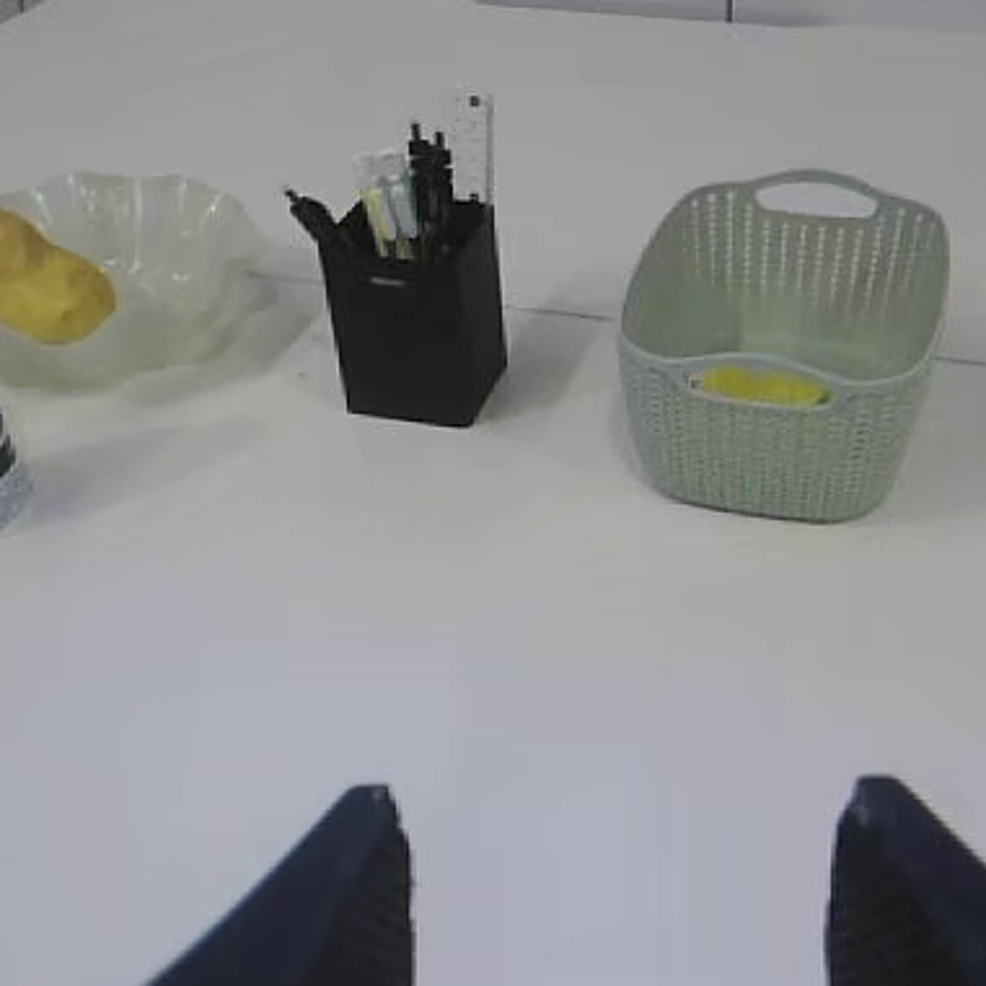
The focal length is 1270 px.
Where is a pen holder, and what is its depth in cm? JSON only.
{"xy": [417, 322], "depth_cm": 66.8}
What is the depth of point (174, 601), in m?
0.593
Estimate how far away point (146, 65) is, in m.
1.148
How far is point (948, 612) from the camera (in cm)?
57.8
